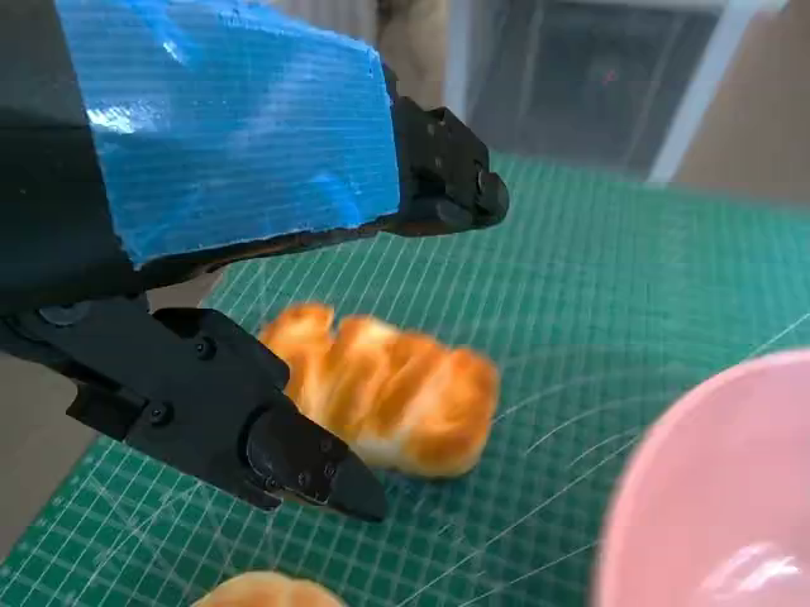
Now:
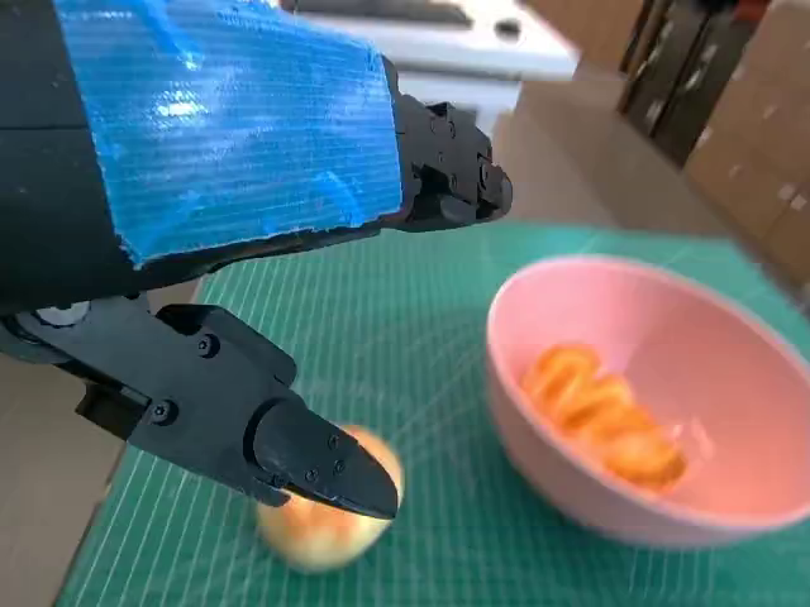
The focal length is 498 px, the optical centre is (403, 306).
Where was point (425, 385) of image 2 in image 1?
[508, 491]
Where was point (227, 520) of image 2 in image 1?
out of view
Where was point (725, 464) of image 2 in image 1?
out of view
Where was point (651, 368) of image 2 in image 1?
out of view
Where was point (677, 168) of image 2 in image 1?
out of view
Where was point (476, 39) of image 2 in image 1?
out of view
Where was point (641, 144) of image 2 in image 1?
out of view
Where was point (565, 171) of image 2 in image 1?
out of view
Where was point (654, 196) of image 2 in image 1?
out of view
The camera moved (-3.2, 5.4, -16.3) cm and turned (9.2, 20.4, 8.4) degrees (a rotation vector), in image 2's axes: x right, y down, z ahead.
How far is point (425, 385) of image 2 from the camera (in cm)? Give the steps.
Same point in image 1: (508, 491)
Lens distortion: small
With the camera's turn undone = (508, 491) rotated by (-9.2, -20.4, -8.4) degrees = (364, 578)
Shift in y = 578 - 385 = 193 px
Pixels from centre = 578 - 306 = 272 px
Depth = (focal length * move down - pixels from centre * move ahead) / shift = (498 * 5.4 - 272 * (-16.3)) / 193 = (2689.2 - (-4433.6)) / 193 = 7122.8 / 193 = 36.9 cm
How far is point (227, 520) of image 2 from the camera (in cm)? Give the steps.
Same point in image 1: out of view, so can't triangulate
Estimated depth ~ 27.3 cm
